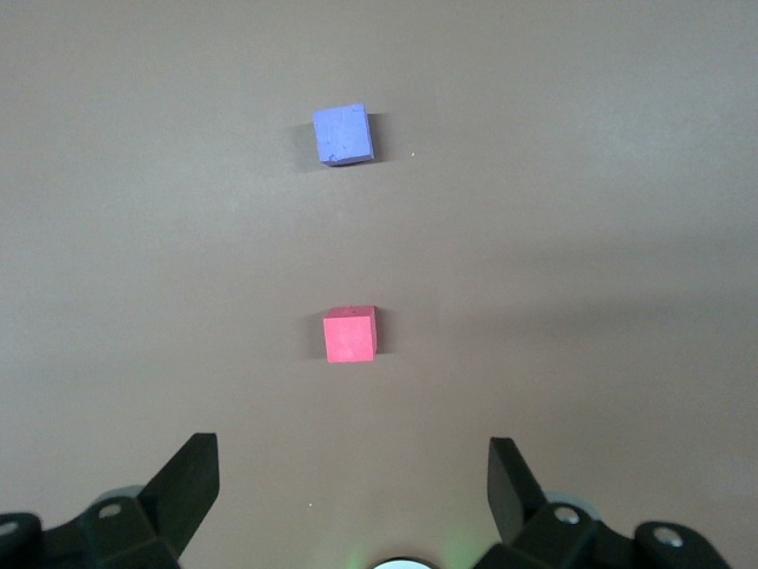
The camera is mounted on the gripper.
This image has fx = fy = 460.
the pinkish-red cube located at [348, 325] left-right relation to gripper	left
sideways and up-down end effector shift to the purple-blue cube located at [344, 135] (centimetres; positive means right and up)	[-3.5, 20.8]
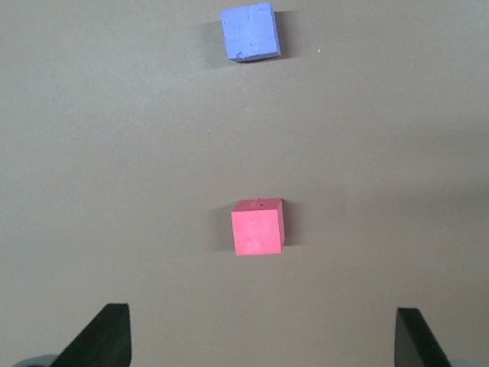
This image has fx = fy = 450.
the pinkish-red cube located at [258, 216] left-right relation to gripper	left
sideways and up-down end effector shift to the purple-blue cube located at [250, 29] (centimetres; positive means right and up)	[-4.0, 18.8]
